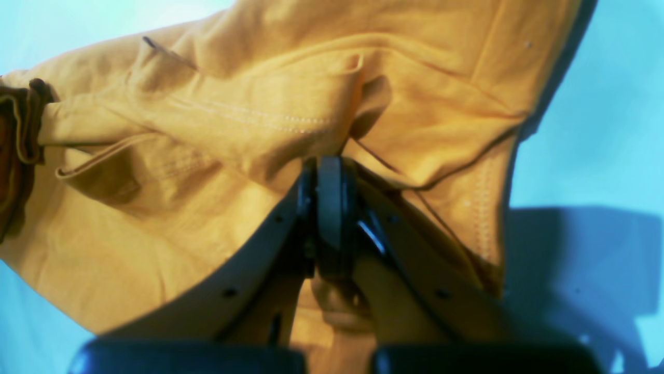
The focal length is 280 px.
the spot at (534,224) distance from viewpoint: 103 mm
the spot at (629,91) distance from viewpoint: 96 mm
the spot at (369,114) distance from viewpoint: 123 mm
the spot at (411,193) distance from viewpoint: 114 mm
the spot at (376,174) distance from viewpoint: 117 mm
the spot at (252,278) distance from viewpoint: 63 mm
